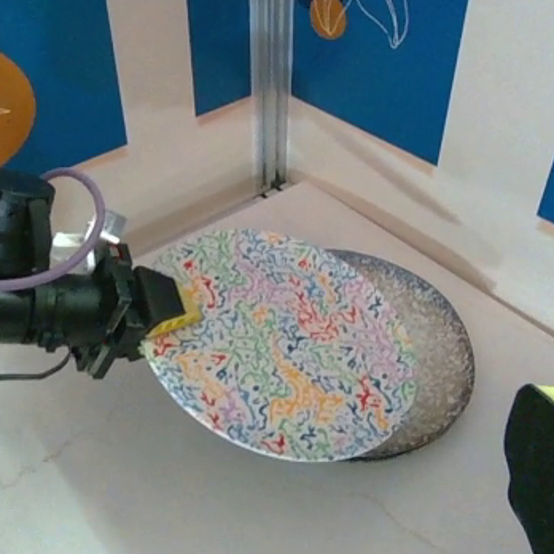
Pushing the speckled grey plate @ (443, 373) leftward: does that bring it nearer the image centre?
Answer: yes
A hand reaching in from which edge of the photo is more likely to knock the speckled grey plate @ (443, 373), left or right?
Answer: right
